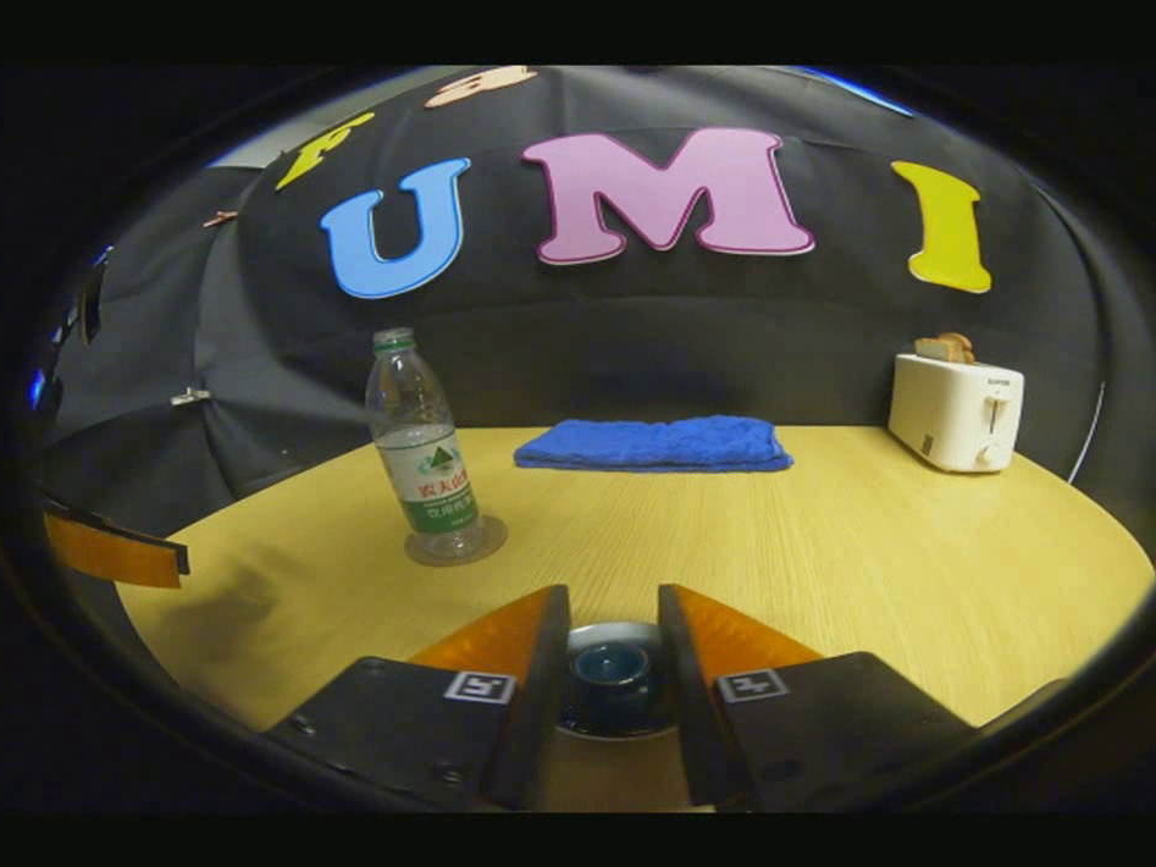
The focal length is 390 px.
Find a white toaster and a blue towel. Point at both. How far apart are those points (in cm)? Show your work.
White toaster: at (932, 419), depth ≈ 37.9 cm
Blue towel: at (714, 443), depth ≈ 50.4 cm
Gap in the image plane ≈ 28.0 cm
Depth gap = 50.4 - 37.9 = 12.5 cm
Straight-line distance = √(gap in the image plane² + depth gap²) = √(28.0² + 12.5²) = 30.7 cm
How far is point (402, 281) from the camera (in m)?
0.550
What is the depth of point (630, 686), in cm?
10.4
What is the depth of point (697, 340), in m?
0.557
